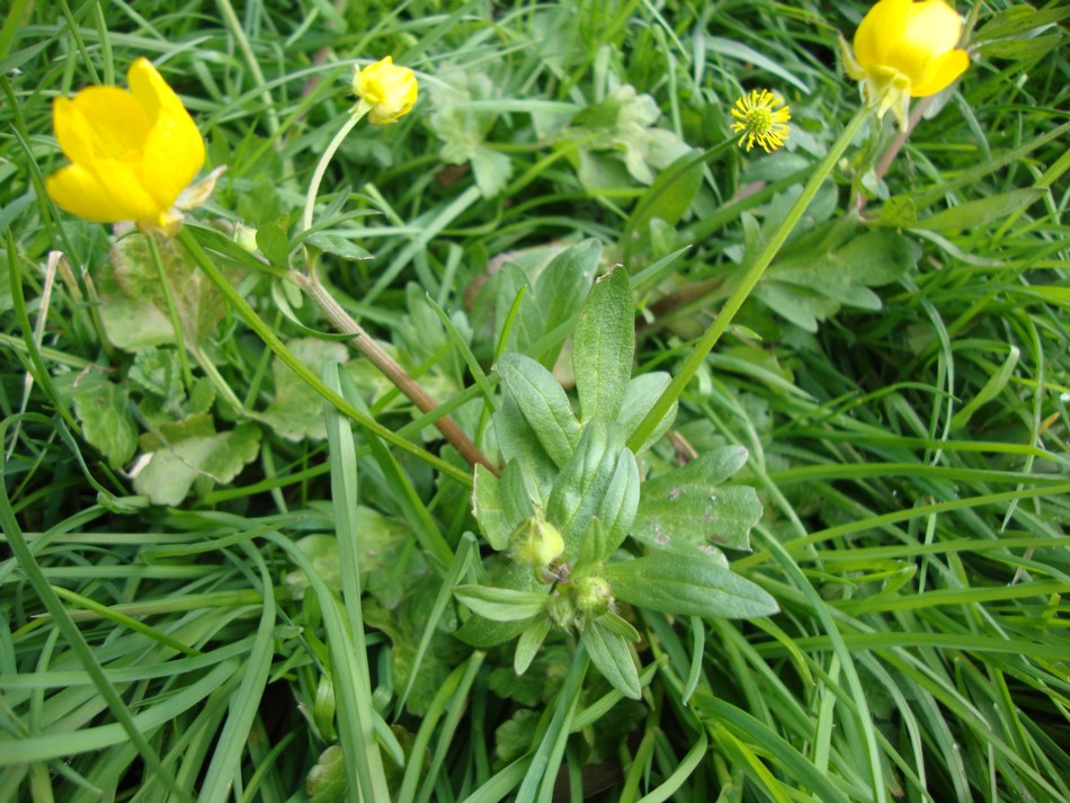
**Question:** From the camera's point of view, is the yellow petal at pixel (165,135) or the rosette of leaves farther away?
**Answer:** the rosette of leaves

**Question:** narrower than 7.8 cm, the rosette of leaves?
**Answer:** yes

**Question:** From end to end, how long is the yellow petal at pixel (165,135) (centimeters)?
**Answer:** 1.9 cm

**Question:** How long would the rosette of leaves be if I held it up to a ruler (centimeters)?
**Answer:** 7.3 cm

